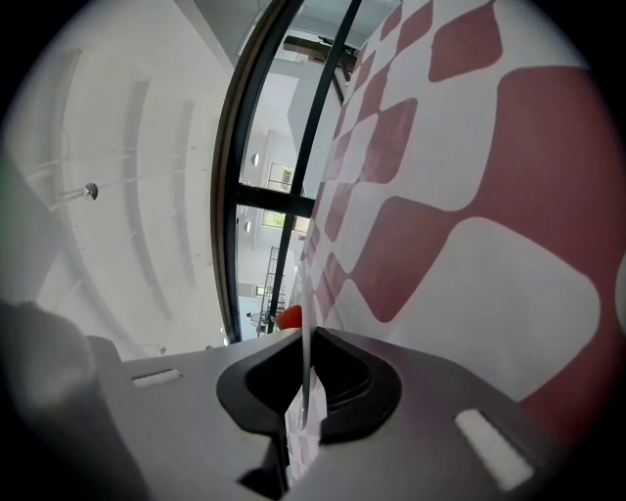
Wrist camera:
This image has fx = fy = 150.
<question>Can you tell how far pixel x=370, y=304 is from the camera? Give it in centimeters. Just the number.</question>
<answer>10.9</answer>
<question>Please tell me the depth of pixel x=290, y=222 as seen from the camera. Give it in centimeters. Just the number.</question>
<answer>44.5</answer>
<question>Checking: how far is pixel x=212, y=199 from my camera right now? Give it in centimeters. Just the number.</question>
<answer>35.5</answer>
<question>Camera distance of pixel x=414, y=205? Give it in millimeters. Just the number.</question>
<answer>81</answer>
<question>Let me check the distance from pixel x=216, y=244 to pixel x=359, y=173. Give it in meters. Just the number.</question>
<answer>0.453</answer>
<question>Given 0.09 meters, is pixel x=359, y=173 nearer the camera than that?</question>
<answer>no</answer>
